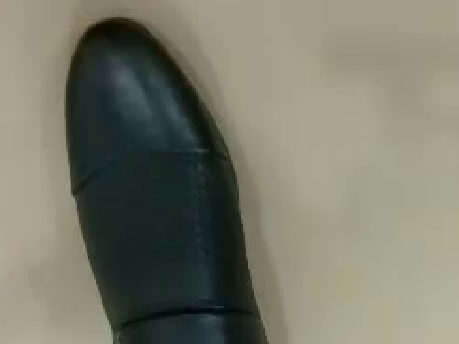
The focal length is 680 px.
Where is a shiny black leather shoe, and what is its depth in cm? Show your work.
Position in the image: (149, 158)
Edges: (103, 295), (247, 260)
Apparent size = √((247 − 103)² + (295 − 260)²) = 148 px
Actual size ≈ 7.4 cm
Depth = focal length × actual size / apparent size = 680 × 7.4 / 148 = 34.0 cm
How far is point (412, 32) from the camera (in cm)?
33.5
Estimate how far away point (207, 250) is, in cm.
31.0
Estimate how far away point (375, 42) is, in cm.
33.7
